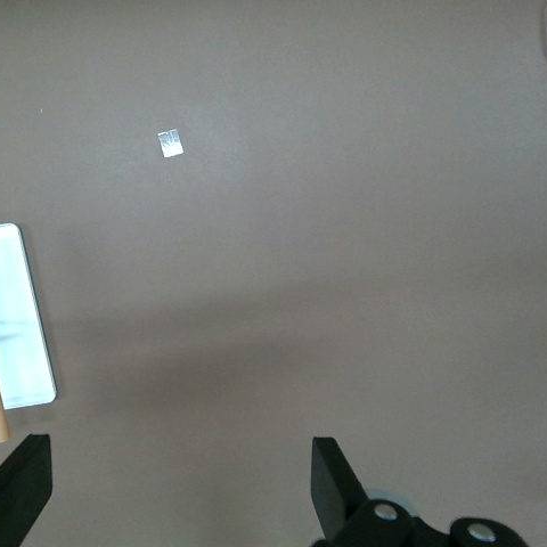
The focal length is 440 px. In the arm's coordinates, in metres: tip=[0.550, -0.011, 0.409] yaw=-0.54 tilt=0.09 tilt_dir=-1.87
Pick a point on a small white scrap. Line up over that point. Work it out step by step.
Small white scrap: pixel (170, 143)
Where the gripper would land: (196, 271)
Error right in the image ≈ -0.028 m
Error up in the image ≈ 0.161 m
Image right, in the arm's axes = (cos(yaw), sin(yaw)) = (cos(-0.54), sin(-0.54)) = (0.858, -0.514)
Image up, in the arm's axes = (-sin(yaw), cos(yaw)) = (0.514, 0.858)
Move = error right × image right + error up × image up = -0.028 × (0.858, -0.514) + 0.161 × (0.514, 0.858) = (0.059, 0.153) m
Goal = tip + move = (0.550, -0.011) + (0.059, 0.153) = (0.609, 0.142) m
Length of the move = √(0.059² + 0.153²) = 0.164 m
Lined up before moving (within 0.02 m)? 0.164 ≥ 0.02, so no
